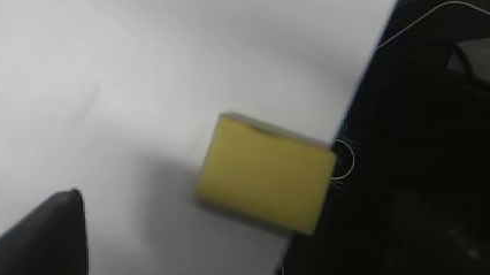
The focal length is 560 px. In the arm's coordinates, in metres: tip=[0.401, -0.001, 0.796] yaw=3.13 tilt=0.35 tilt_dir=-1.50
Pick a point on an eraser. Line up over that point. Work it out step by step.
Eraser: at (267, 174)
Going straight down, the gripper lands at: (235, 206)
Offset right in the image ~ 0.009 m
Offset up in the image ~ 0.008 m
Image right, in the arm's axes = (cos(yaw), sin(yaw)) = (cos(3.13), sin(3.13)) = (-1.000, 0.012)
Image up, in the arm's axes = (-sin(yaw), cos(yaw)) = (-0.012, -1.000)
Move = offset right * image right + offset up * image up = 0.009 * (-1.000, 0.012) + 0.008 * (-0.012, -1.000) = (-0.009, -0.008) m
New position = tip + move = (0.401, -0.001) + (-0.009, -0.008) = (0.392, -0.009) m
Length of the move = sqrt((-0.009)**2 + (-0.008)**2) = 0.012 m
Lined up before moving (within 0.02 m)? 0.012 < 0.02, so yes
